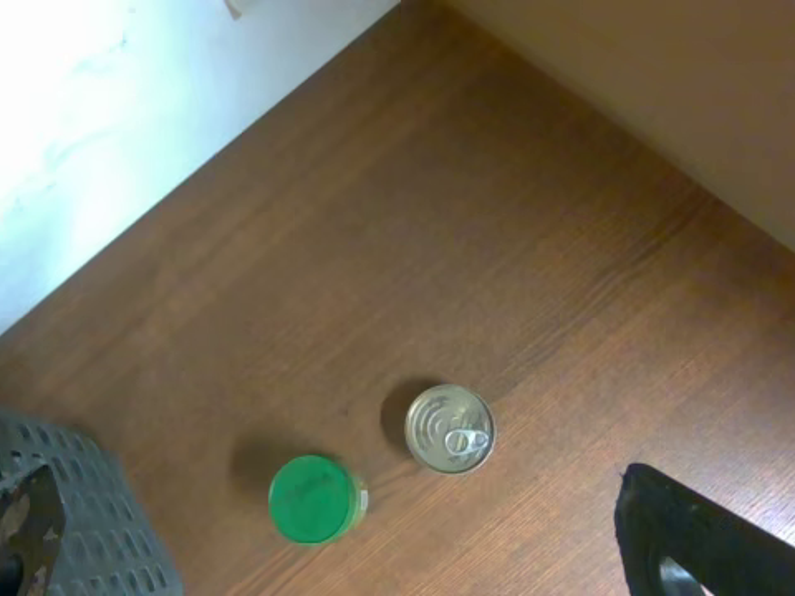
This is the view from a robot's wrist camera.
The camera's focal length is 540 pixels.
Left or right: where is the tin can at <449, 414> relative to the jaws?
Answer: Right
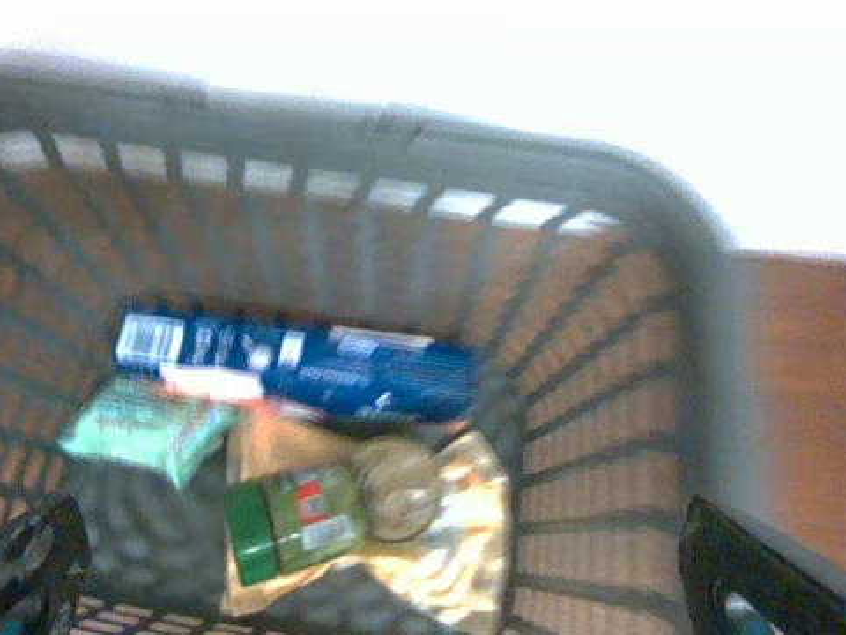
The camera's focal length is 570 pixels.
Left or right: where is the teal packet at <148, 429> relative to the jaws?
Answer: Left
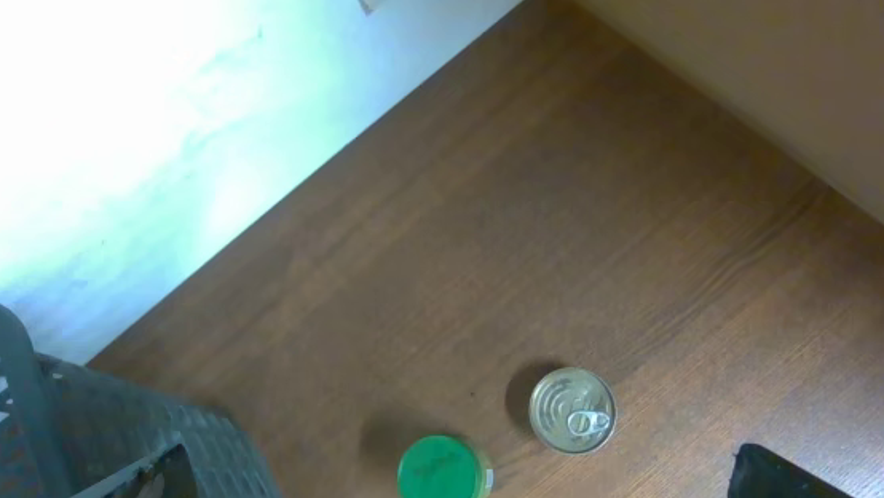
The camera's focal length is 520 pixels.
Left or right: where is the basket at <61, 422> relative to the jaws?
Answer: Left
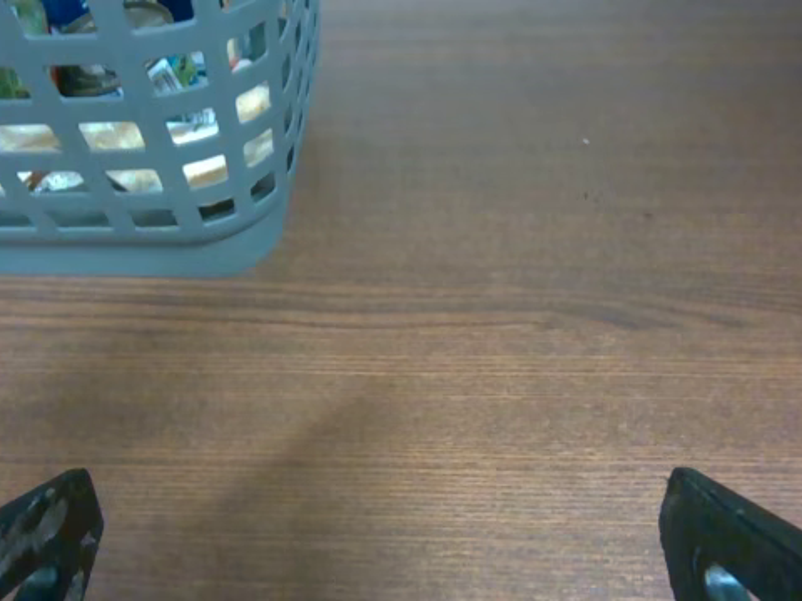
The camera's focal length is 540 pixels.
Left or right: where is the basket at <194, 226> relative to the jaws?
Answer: Left
